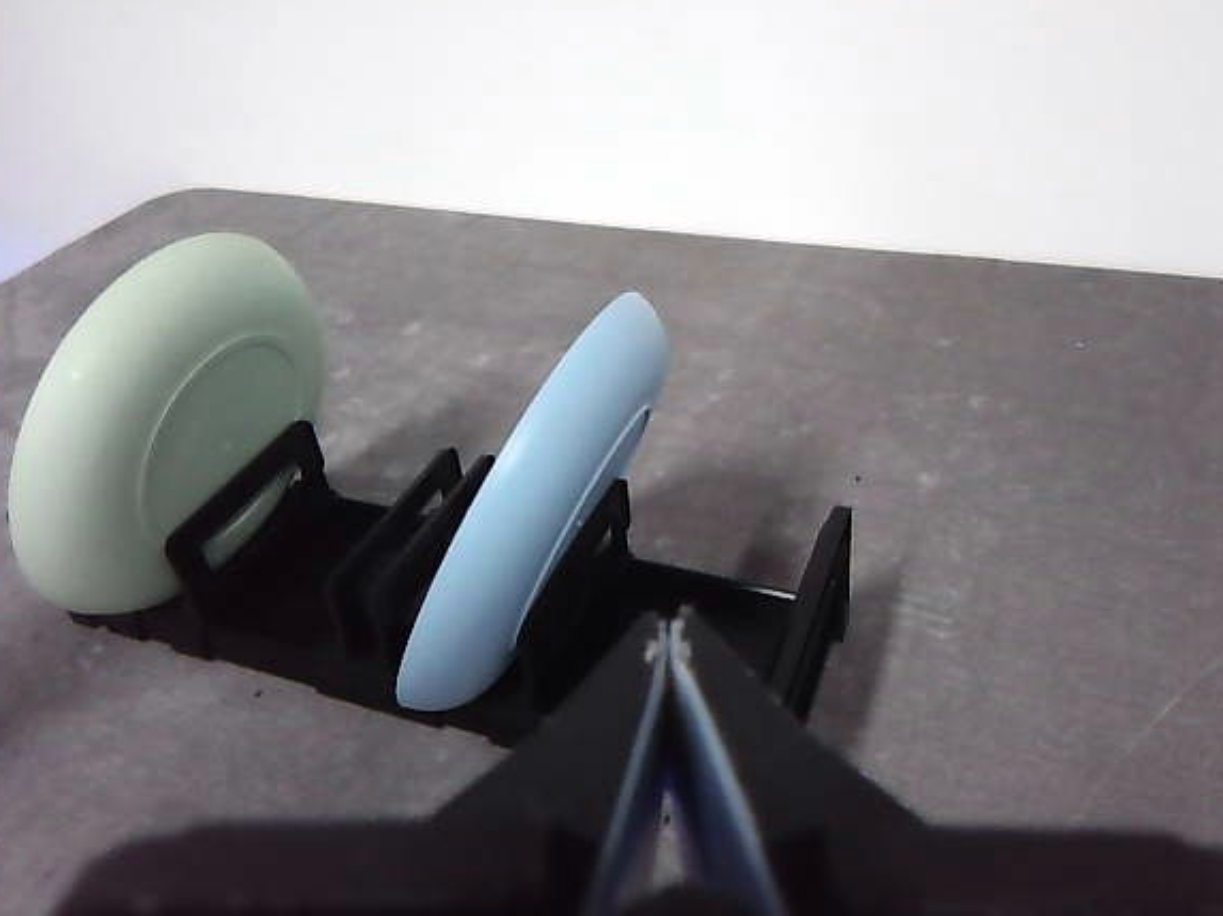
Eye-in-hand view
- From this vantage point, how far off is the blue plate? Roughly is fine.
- 13 inches
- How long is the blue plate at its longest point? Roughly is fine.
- 7 inches
